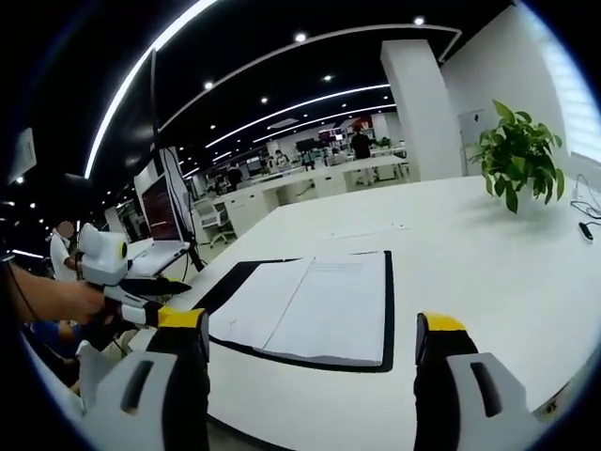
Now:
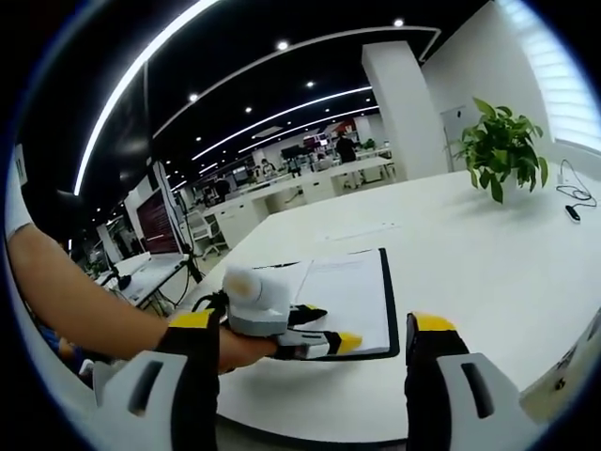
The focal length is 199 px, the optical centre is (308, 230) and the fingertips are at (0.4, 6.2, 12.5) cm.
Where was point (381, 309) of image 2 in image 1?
[380, 315]
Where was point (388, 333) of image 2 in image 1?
[383, 344]
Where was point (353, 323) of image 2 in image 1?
[349, 328]
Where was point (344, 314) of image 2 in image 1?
[341, 317]
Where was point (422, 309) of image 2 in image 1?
[431, 310]
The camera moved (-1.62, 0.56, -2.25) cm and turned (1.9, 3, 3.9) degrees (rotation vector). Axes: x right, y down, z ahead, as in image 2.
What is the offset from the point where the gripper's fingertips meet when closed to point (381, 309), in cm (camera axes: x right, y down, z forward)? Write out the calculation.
Same point in image 1: (380, 315)
Lens distortion: too large to triangulate
Depth by eye ≈ 30.4 cm
Right of the camera ≈ 12.5 cm
Down from the camera ≈ 13.5 cm
Offset = (right, down, depth) - fingertips = (12.5, 13.5, 30.4) - (0.4, 6.2, 12.5) = (12.1, 7.3, 17.9) cm
Between the fingers? no
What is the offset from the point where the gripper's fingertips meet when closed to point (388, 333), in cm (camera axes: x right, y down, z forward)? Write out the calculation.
Same point in image 1: (383, 344)
Lens distortion: too large to triangulate
Depth by eye ≈ 25.4 cm
Right of the camera ≈ 12.1 cm
Down from the camera ≈ 15.5 cm
Offset = (right, down, depth) - fingertips = (12.1, 15.5, 25.4) - (0.4, 6.2, 12.5) = (11.7, 9.3, 12.9) cm
Between the fingers? no
